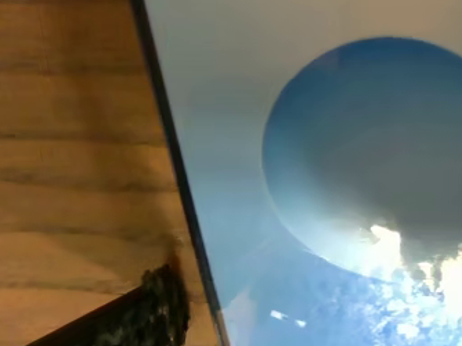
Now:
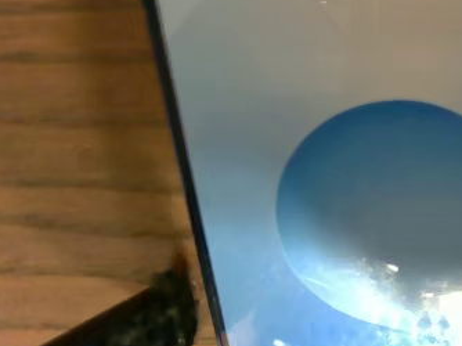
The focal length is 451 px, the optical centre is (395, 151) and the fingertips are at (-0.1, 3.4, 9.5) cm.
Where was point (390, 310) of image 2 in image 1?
[382, 262]
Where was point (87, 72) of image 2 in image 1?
[58, 13]
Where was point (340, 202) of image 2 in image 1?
[329, 148]
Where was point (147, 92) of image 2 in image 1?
[122, 34]
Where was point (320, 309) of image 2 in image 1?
[312, 266]
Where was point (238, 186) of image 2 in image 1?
[222, 135]
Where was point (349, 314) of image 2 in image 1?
[340, 267]
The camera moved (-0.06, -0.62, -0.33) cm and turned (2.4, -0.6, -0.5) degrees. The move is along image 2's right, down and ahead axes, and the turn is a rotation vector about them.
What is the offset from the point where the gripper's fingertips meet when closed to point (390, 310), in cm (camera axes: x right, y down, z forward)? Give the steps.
Match in image 1: (382, 262)
Lens distortion: small
Corrected for the turn = (382, 262) rotated by (-2.4, 0.6, 0.5) degrees = (386, 282)
Shift in y = 282 - 310 = -28 px
Pixels from centre = 282 - 151 = 131 px
Depth = (focal length * move down - pixels from centre * move ahead) / shift = (451 * (-0.62) - 131 * (-0.33)) / (-28) = (-279.62 - (-43.23)) / (-28) = -236.39 / (-28) = 8.4 cm
Right of the camera = (x - centre x) * depth / focal length = (390 - 395) * 8.4 / 451 = -0.1 cm
Down from the camera = (y - centre y) * depth / focal length = (310 - 151) * 8.4 / 451 = 3.0 cm
Offset = (right, down, depth) - fingertips = (-0.1, 3.0, 8.4) - (-0.1, 3.4, 9.5) = (0.0, -0.4, -1.1) cm
Between the fingers? yes
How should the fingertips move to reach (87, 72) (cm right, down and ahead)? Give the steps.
Match in image 1: (58, 13)
Lens distortion: small
Corrected for the turn = (58, 13) rotated by (-2.4, 0.6, 0.5) degrees = (70, 32)
Shift in y = 32 - 72 = -40 px
Pixels from centre = 32 - 151 = -119 px
Depth = (focal length * move down - pixels from centre * move ahead) / shift = (451 * (-0.62) - (-119) * (-0.33)) / (-40) = (-279.62 - 39.27) / (-40) = -318.89 / (-40) = 8.0 cm
Right of the camera = (x - centre x) * depth / focal length = (87 - 395) * 8.0 / 451 = -5.5 cm
Down from the camera = (y - centre y) * depth / focal length = (72 - 151) * 8.0 / 451 = -1.4 cm
Offset = (right, down, depth) - fingertips = (-5.5, -1.4, 8.0) - (-0.1, 3.4, 9.5) = (-5.4, -4.8, -1.5) cm
Between the fingers? no
